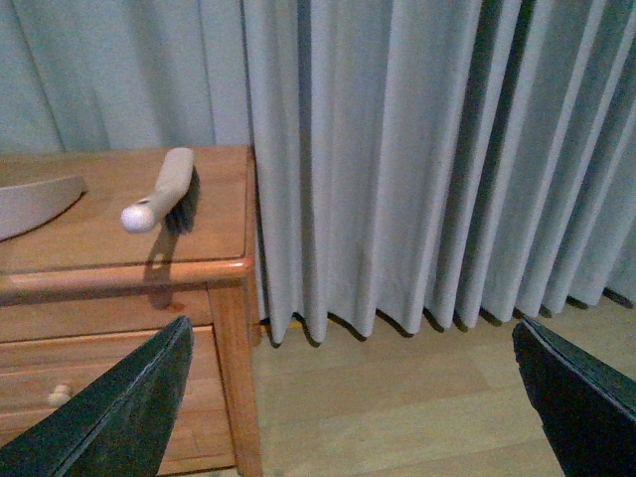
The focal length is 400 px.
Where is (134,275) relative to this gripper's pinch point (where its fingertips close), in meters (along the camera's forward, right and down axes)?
(0.301, -0.195, 0.011)

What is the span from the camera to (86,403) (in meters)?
0.070

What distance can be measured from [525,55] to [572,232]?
0.484m

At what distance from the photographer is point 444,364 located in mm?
1054

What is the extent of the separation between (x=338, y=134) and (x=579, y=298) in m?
0.905

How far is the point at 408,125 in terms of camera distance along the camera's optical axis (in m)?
0.758

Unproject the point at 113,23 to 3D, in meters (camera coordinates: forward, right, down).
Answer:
(0.610, -0.318, -0.342)

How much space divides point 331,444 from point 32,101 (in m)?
0.847

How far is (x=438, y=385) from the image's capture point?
0.992 meters

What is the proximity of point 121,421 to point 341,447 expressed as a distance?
85.2cm

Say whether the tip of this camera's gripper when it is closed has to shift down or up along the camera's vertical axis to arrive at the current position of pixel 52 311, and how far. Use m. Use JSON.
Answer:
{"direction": "down", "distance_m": 0.053}

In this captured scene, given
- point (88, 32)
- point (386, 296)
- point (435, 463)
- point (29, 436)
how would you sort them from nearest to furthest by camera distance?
point (29, 436) → point (88, 32) → point (435, 463) → point (386, 296)

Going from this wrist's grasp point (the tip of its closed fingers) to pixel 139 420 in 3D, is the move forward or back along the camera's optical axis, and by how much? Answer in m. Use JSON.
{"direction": "back", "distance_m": 0.023}

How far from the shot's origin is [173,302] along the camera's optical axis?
44.3 cm

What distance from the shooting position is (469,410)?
921 mm

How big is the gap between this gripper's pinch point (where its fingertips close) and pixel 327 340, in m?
1.044

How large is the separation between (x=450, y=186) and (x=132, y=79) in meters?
0.636

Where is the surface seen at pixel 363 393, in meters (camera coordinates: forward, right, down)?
(0.962, 0.110, 0.367)

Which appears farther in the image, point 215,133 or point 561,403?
point 215,133

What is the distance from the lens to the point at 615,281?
1.200 meters

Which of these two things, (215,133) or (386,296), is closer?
(215,133)

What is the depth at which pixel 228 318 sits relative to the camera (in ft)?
1.525

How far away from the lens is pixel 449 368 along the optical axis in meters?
1.045

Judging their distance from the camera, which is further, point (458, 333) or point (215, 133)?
point (458, 333)

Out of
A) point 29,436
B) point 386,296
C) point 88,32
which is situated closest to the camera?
point 29,436

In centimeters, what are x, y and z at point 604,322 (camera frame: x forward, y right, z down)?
(118.2, 86.5, 24.1)

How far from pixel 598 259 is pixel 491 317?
0.329 metres
